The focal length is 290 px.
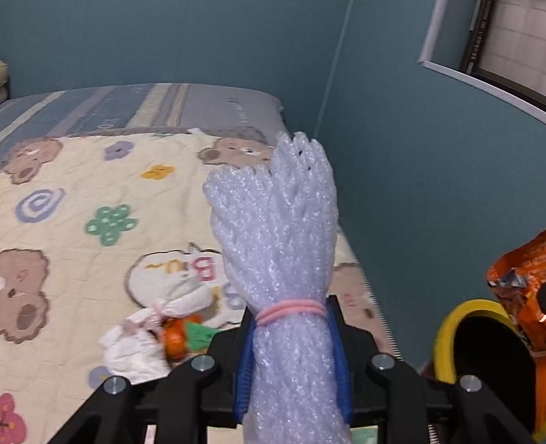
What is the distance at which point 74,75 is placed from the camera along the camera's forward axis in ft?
4.196

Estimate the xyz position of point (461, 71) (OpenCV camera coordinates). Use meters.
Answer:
(0.653, -0.543, 0.776)

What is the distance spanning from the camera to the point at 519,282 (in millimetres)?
124

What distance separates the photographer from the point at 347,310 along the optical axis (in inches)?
14.85

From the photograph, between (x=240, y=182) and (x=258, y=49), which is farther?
(x=258, y=49)

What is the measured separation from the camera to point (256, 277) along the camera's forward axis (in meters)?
0.102

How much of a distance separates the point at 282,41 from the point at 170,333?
1.580 meters

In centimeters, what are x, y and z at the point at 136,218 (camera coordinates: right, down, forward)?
(-23.2, -0.8, 46.2)

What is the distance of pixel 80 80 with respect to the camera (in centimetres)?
130.9

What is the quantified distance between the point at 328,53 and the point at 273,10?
0.407 meters

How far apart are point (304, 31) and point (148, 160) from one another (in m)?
1.280

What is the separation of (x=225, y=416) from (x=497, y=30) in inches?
45.47

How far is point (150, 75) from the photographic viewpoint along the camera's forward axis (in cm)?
140.4

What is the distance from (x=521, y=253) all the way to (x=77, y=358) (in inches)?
16.99

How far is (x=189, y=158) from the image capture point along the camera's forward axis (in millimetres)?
620

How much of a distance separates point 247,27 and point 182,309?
1.527m

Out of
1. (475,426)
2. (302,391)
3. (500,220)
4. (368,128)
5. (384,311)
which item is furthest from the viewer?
(368,128)

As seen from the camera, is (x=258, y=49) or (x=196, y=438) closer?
(x=196, y=438)

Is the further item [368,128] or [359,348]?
[368,128]

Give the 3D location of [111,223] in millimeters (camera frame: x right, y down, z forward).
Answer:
(-274, 0, 443)

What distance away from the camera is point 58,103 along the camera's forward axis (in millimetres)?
1085

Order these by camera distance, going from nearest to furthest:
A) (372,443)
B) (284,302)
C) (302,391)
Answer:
(302,391)
(284,302)
(372,443)

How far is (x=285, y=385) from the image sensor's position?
79 mm
